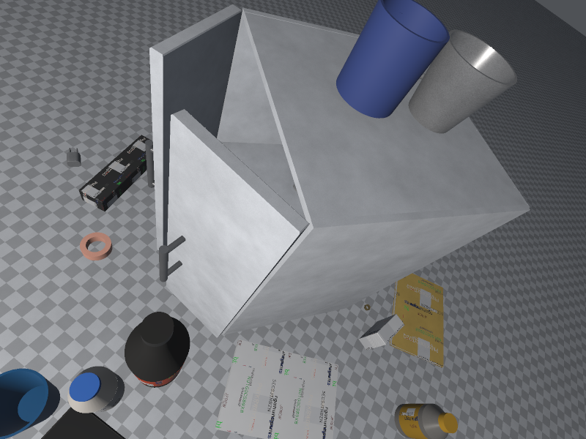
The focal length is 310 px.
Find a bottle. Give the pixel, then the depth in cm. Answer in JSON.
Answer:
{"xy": [95, 390], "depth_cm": 36.3}

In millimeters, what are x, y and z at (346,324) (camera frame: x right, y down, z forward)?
(122, 237, 696)

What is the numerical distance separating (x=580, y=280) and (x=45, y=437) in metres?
1.512

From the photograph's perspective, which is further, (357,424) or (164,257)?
(357,424)

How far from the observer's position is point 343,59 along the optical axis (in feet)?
1.259

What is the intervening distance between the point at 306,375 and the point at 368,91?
0.520m

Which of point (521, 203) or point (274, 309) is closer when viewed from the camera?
point (521, 203)

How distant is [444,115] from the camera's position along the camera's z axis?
348 mm

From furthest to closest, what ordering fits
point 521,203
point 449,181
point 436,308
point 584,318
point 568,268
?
point 568,268 → point 584,318 → point 436,308 → point 521,203 → point 449,181

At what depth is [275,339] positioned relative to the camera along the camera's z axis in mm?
626

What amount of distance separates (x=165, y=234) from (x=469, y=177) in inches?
19.68

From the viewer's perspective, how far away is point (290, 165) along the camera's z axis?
0.888 feet

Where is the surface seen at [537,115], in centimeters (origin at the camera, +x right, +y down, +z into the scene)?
(135.6, -57.9, 171.2)

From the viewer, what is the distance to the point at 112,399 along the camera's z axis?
1.365 feet

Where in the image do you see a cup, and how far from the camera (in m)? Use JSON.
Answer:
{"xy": [460, 82], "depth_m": 0.313}

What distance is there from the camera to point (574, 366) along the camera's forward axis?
2.859 feet

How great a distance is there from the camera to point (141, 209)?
664 mm

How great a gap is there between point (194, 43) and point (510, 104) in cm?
189.3

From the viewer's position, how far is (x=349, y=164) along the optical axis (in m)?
0.289
